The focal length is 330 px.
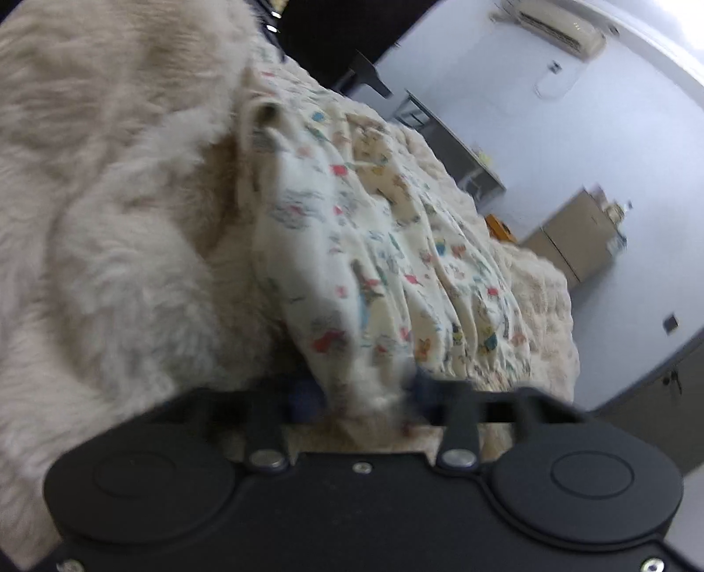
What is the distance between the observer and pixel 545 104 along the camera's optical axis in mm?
1854

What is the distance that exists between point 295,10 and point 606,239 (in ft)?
7.322

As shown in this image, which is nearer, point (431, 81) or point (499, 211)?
point (499, 211)

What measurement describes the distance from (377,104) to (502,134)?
1.017 meters

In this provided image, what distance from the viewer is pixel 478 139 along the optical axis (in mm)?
2209

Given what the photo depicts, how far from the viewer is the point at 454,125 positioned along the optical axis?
2.349m

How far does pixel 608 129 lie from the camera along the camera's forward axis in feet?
5.066

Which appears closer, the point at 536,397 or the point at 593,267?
the point at 536,397

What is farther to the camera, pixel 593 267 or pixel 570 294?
pixel 570 294

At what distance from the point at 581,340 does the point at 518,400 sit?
2.041 metres

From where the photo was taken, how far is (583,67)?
5.302 ft

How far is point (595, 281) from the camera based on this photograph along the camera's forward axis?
162.2 cm

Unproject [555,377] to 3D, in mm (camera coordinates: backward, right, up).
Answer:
(-570, 392, -182)

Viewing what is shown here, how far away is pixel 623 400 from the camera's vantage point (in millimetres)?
1394

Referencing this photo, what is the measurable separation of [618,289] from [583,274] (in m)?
0.441

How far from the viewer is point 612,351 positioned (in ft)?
4.934

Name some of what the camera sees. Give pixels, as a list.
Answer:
- patterned garment (387, 273)

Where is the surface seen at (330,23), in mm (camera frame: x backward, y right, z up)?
(-1644, -223, 1773)
